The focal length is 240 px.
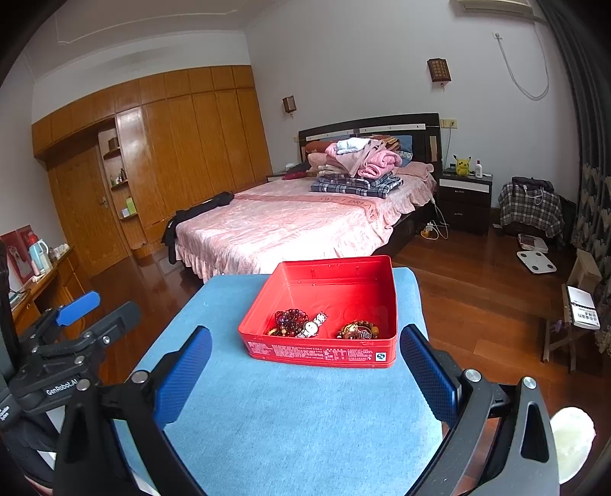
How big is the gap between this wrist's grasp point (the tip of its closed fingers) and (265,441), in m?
0.237

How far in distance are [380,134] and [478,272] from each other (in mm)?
1774

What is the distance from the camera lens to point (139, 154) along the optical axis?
2268mm

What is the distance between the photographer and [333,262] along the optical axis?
505 millimetres

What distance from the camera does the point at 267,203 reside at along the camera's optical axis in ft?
5.290

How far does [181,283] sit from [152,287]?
38.2 centimetres

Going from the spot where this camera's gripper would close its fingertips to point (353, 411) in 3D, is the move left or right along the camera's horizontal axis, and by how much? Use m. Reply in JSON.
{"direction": "right", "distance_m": 0.063}

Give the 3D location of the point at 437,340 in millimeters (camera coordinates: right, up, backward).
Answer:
(586, -355, -881)

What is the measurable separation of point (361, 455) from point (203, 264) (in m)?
1.286

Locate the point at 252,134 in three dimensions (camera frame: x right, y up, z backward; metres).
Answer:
(-0.877, 2.072, -3.392)

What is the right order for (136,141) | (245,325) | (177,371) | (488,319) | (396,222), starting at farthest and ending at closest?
1. (136,141)
2. (396,222)
3. (488,319)
4. (245,325)
5. (177,371)

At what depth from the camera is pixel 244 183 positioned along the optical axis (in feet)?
11.659

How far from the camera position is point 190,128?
266.4 cm

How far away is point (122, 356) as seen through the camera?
1.104 m

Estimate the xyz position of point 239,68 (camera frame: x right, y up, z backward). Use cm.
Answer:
(-109.6, 316.0, -279.7)

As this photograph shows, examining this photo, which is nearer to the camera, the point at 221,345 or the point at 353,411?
the point at 353,411

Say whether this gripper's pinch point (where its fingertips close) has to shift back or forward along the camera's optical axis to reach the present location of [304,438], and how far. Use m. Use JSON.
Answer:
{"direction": "forward", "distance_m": 0.109}

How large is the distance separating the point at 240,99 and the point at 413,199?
317.6cm

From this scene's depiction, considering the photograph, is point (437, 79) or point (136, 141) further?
point (136, 141)

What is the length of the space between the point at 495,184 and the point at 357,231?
1.644 m

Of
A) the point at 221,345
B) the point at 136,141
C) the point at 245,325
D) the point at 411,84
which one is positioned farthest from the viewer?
the point at 136,141

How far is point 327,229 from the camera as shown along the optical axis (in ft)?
3.451

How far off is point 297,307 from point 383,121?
2399 millimetres

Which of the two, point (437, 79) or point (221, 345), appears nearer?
point (221, 345)

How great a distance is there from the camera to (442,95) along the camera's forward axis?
1.515 metres

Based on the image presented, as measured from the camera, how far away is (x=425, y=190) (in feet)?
5.660

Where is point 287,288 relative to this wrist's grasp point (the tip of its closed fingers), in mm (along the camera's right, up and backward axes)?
(-43, -29, -417)
